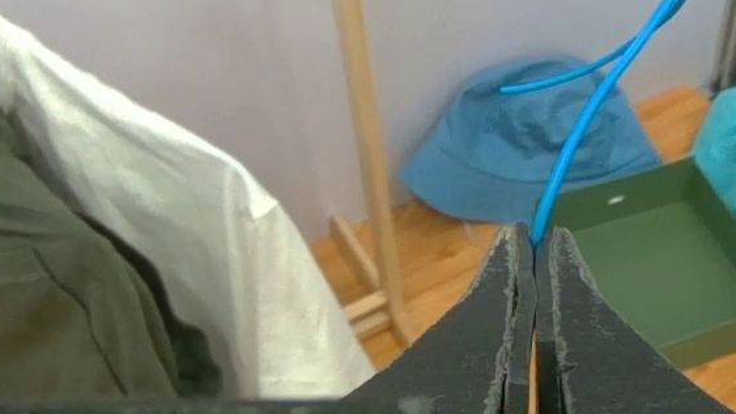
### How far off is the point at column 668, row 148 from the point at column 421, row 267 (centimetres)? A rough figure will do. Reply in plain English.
I get 33 centimetres.

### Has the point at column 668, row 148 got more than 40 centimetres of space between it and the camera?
Yep.

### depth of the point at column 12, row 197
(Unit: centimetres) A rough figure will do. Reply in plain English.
39 centimetres from the camera.

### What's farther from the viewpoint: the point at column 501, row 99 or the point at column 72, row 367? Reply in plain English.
The farther one is the point at column 501, row 99.

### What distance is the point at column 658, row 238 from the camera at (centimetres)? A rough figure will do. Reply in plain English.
Looks like 86 centimetres.

